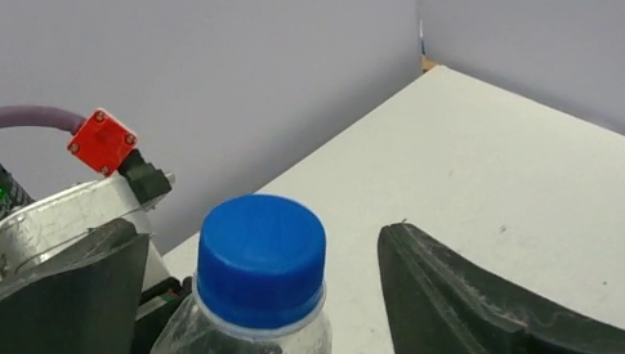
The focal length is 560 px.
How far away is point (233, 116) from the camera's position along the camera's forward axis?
0.80 m

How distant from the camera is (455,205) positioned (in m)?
0.73

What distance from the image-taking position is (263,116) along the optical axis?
83.2cm

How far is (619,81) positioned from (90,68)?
65.3 centimetres

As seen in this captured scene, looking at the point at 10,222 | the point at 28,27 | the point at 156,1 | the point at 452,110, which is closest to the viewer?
the point at 10,222

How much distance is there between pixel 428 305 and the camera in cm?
10.9

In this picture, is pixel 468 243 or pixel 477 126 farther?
pixel 477 126

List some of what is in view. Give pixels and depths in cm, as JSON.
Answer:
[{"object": "blue cap", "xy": [260, 249], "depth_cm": 11.9}]

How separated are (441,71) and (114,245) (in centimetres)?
89.7

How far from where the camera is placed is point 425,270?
111 millimetres

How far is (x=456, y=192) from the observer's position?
74.9cm

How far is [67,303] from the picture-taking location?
9.3cm

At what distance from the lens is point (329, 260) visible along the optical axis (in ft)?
2.33

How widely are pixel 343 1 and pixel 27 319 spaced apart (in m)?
0.81

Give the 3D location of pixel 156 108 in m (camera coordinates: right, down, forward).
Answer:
(-0.203, -0.089, 0.715)

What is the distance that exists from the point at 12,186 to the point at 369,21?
729 mm

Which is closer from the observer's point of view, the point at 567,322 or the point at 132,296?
the point at 567,322

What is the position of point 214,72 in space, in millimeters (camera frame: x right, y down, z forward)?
(-133, -141, 747)
